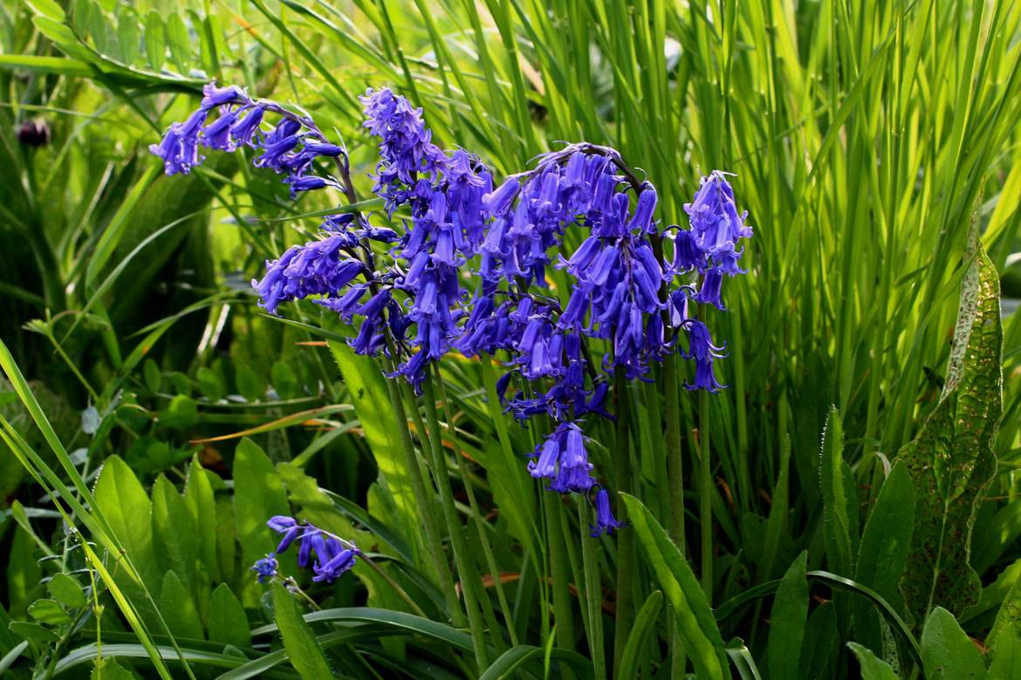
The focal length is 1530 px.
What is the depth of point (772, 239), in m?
0.820
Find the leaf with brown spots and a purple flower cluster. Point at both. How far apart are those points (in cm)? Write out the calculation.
Leaf with brown spots: pixel (958, 453), depth ≈ 71.4 cm
Purple flower cluster: pixel (499, 269), depth ≈ 60.7 cm
Offset in the image plane ≈ 22.9 cm
Depth offset = 71.4 - 60.7 = 10.7 cm
Distance = sqrt(offset in the image plane^2 + depth offset^2) = sqrt(22.9^2 + 10.7^2) = 25.3 cm
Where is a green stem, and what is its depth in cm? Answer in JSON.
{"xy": [672, 494], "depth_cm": 64.5}
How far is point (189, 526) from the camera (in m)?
0.813
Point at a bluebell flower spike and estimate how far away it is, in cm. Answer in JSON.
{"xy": [310, 551], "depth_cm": 75.6}
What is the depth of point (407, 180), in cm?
62.3
